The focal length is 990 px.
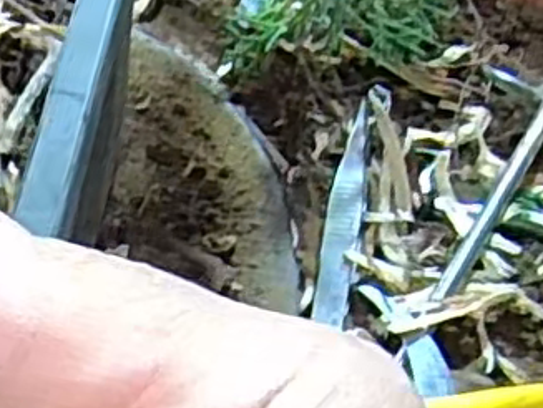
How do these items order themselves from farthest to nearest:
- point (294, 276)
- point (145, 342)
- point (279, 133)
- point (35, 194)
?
1. point (279, 133)
2. point (294, 276)
3. point (35, 194)
4. point (145, 342)

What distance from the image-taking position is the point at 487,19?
13.94 inches

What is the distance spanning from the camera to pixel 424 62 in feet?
1.104

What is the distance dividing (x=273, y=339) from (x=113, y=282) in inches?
0.81

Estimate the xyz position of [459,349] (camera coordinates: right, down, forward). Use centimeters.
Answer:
(5.3, 4.1, 28.2)

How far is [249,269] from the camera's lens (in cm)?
28.2

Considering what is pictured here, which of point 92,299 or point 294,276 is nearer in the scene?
point 92,299

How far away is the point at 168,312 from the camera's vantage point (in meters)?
0.118

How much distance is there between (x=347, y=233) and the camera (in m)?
0.290

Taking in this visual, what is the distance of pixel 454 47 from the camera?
34.1 centimetres

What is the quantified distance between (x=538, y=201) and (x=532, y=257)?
0.021m

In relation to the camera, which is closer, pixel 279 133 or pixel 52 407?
pixel 52 407

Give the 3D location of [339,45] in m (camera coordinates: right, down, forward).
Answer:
(0.023, -0.053, 0.338)

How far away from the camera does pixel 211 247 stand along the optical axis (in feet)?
0.936

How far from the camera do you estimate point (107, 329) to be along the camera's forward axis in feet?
0.380

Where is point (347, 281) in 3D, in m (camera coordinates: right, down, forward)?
(0.022, 0.022, 0.281)

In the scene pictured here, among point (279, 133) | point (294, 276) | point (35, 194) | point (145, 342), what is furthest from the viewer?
point (279, 133)

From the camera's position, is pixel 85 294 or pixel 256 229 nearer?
pixel 85 294

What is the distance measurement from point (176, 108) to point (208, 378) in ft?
0.688

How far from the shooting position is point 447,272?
0.950 feet

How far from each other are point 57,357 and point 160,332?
12mm

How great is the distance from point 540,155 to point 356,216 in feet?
0.228
